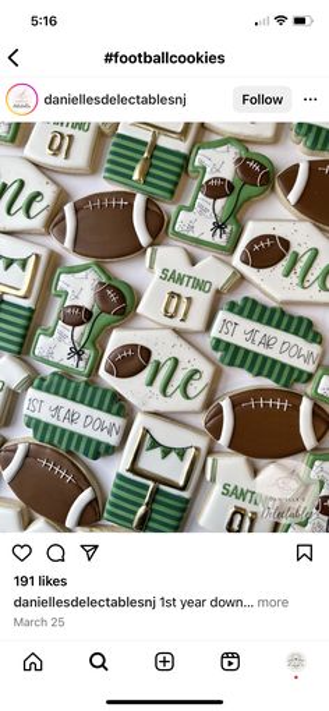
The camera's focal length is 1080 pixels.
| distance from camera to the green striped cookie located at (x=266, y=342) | 33.2 inches. |
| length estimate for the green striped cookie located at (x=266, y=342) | 3.4 inches. |
